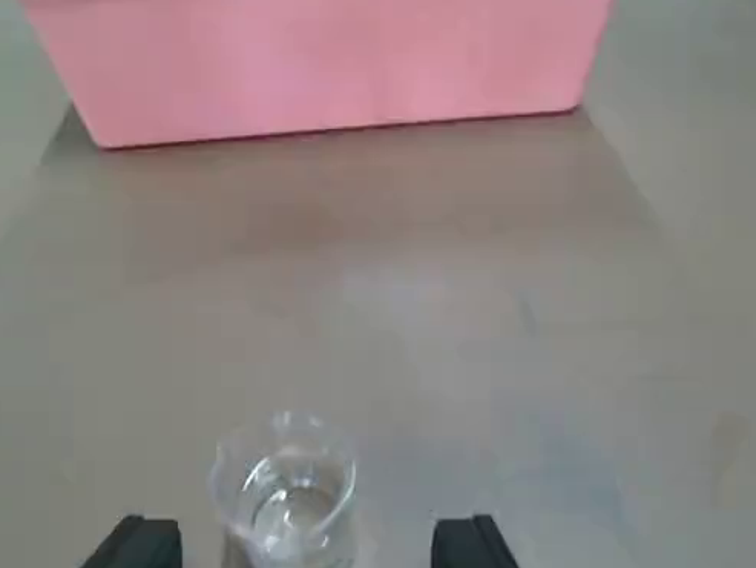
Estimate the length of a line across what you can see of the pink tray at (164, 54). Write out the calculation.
True size ≈ 29.9 cm
Edges: (51, 58), (592, 58)
Size in pixels = 592 − 51 = 541 px
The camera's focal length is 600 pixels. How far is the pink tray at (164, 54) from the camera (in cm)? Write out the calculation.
Depth = focal length × true size / size in pixels = 600 × 29.9 / 541 = 33.2 cm
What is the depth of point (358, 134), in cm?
36.0
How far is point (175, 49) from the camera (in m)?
0.32
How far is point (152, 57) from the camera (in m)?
0.32
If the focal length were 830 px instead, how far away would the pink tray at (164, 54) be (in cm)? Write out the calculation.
Depth = focal length × true size / size in pixels = 830 × 29.9 / 541 = 45.9 cm
